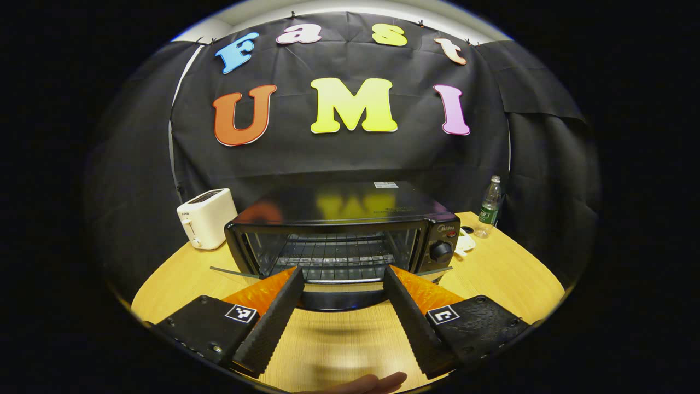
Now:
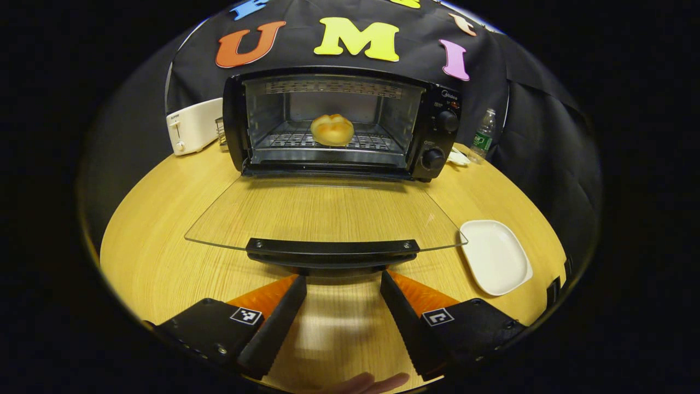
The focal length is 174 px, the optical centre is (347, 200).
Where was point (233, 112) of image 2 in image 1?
[240, 255]
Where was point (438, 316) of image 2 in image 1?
on the gripper
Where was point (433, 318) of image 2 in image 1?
on the gripper
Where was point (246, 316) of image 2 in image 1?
on the gripper
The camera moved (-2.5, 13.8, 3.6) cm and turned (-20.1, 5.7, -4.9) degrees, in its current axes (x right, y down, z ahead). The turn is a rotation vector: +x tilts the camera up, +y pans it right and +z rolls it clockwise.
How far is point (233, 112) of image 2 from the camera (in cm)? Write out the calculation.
Match in image 1: (240, 255)
Lens distortion: too large to triangulate
Depth by eye ~ 17.1 cm
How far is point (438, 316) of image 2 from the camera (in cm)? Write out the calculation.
Match in image 1: it moves with the camera, so can't triangulate
Depth by eye ~ 6.0 cm
